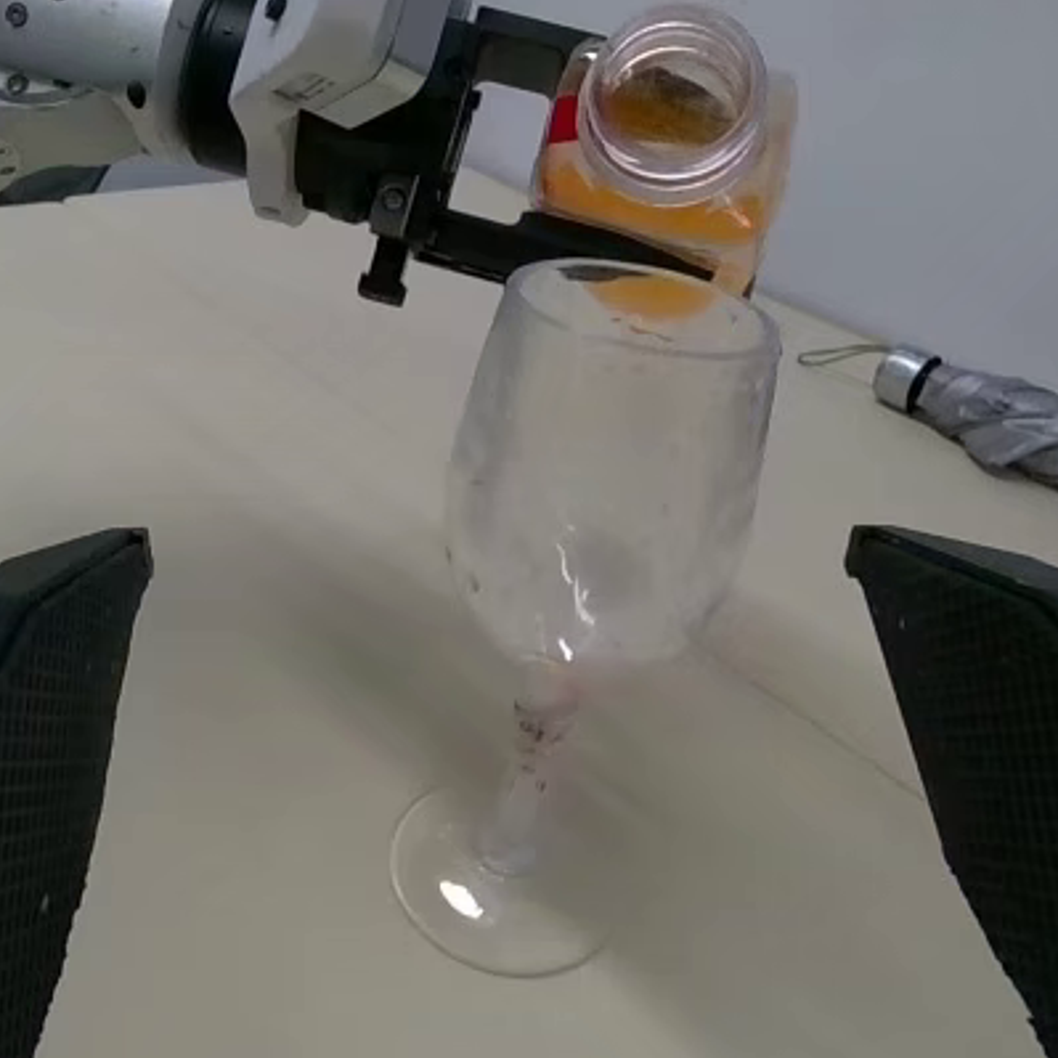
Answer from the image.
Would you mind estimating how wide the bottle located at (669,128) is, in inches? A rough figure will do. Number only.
2
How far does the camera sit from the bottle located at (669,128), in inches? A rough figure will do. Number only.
9
